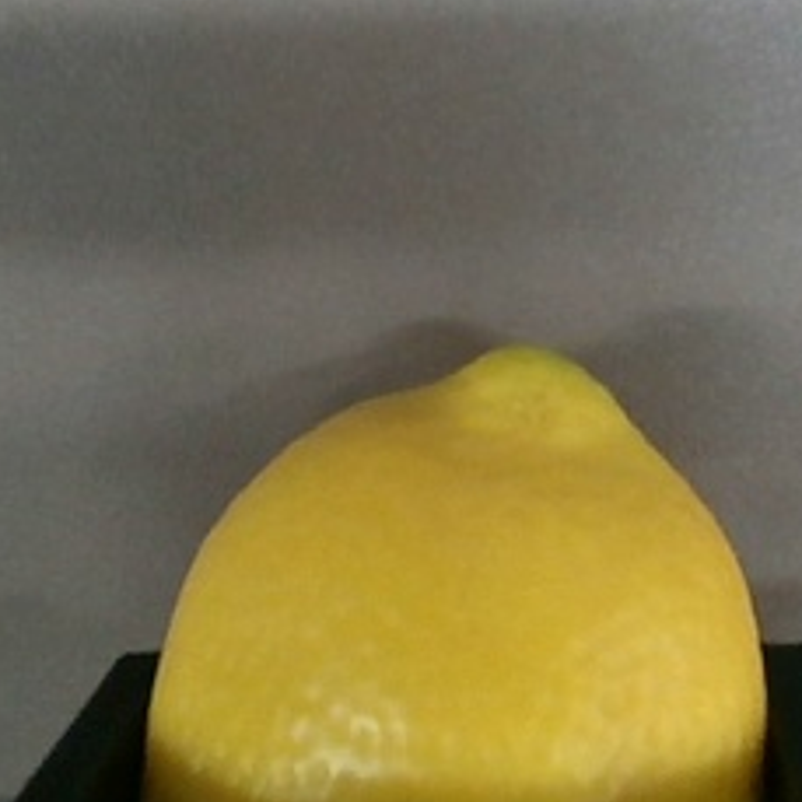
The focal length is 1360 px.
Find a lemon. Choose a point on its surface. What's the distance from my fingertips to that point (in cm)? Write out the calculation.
Where the fingertips would meet: pixel (465, 702), depth ≈ 16.4 cm
Lemon: pixel (457, 709), depth ≈ 11.7 cm
Forward = object depth - fingertip depth = 11.7 - 16.4 = -4.7 cm
Right of the fingertips ≈ 0.2 cm
Down from the fingertips ≈ -1.7 cm
Distance = √(forward² + right² + down²) = √((-4.7)² + 0.2² + (-1.7)²) = 5.0 cm
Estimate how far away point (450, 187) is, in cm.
15.9
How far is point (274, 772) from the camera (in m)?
0.118
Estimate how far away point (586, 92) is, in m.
0.158
